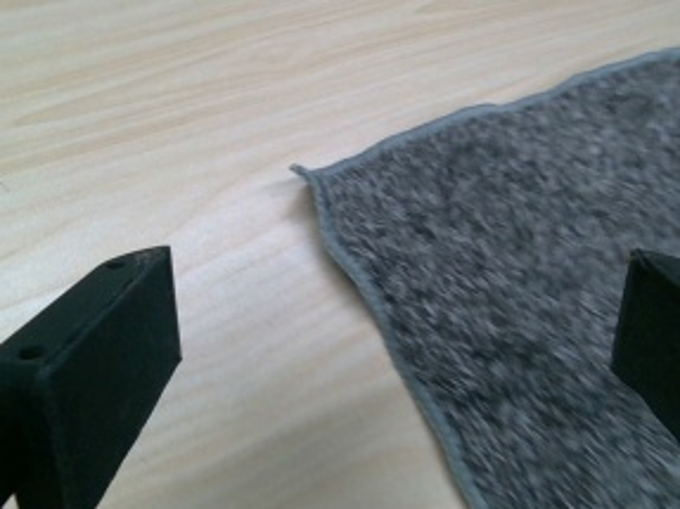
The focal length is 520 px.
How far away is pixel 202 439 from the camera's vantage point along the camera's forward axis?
150 millimetres

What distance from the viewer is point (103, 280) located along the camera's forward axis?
0.278 feet

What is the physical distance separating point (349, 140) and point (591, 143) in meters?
0.106

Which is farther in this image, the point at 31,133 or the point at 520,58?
the point at 520,58

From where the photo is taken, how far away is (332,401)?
0.522ft

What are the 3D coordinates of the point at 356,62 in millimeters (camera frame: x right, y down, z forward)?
(7, -84, 224)

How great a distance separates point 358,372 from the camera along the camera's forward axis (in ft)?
0.537

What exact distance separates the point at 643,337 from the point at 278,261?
11.6 cm

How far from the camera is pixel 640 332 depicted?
90 mm

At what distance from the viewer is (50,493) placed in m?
0.066

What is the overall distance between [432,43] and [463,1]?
0.038 meters

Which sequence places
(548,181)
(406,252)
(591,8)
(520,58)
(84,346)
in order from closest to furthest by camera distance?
(84,346) < (406,252) < (548,181) < (520,58) < (591,8)

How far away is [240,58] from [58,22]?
0.077 meters

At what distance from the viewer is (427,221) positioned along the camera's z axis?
0.192 metres

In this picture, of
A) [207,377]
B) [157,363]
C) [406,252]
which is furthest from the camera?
[406,252]

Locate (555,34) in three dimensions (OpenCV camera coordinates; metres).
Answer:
(0.107, -0.109, 0.249)

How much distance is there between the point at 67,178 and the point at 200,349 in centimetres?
8.0

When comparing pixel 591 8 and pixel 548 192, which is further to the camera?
pixel 591 8

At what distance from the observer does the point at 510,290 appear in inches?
7.17

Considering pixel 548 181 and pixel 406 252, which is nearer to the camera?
pixel 406 252

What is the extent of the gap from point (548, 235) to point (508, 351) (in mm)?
52

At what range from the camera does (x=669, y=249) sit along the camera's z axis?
0.649 feet

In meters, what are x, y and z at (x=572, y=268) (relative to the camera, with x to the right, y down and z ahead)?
(0.086, 0.005, 0.189)
